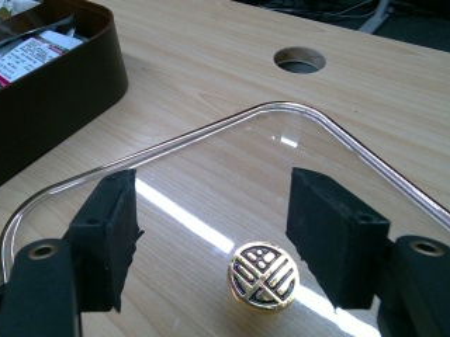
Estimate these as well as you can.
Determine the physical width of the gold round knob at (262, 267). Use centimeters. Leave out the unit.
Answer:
3.1
